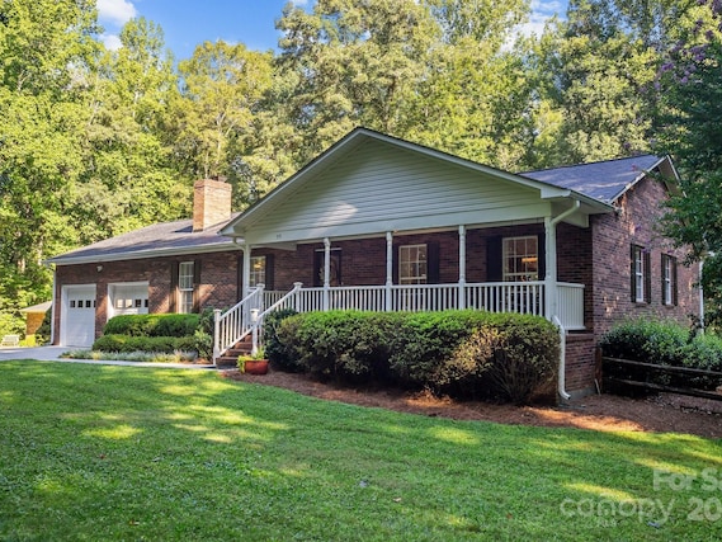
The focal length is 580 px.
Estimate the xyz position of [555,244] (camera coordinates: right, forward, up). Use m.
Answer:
(3.55, 10.53, 0.49)

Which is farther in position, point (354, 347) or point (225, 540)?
point (354, 347)

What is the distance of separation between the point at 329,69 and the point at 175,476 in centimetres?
2972

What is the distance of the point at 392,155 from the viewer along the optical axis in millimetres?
12906

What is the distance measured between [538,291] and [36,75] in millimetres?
24599

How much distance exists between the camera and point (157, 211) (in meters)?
33.0

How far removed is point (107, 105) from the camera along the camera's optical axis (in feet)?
102

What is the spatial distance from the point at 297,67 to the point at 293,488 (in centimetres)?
3408

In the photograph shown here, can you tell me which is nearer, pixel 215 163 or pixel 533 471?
pixel 533 471

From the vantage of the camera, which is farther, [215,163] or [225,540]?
[215,163]

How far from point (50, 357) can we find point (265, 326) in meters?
7.37

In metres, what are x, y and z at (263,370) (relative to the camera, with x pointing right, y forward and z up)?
(-2.02, 12.12, -2.05)

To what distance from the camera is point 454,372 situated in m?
9.62

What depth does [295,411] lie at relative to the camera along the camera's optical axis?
843cm

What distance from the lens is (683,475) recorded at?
568cm

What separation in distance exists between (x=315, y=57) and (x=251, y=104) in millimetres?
5626

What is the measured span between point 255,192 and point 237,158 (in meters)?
2.99

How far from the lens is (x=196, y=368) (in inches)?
511

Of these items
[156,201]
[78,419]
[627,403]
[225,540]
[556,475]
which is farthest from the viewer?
[156,201]

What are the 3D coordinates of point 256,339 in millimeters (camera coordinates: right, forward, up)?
(-2420, 13649, -1598)

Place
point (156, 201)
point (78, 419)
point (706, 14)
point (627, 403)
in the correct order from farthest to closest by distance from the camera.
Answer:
1. point (156, 201)
2. point (706, 14)
3. point (627, 403)
4. point (78, 419)

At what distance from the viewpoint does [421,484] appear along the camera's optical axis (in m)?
5.01

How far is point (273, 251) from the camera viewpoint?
16942 mm
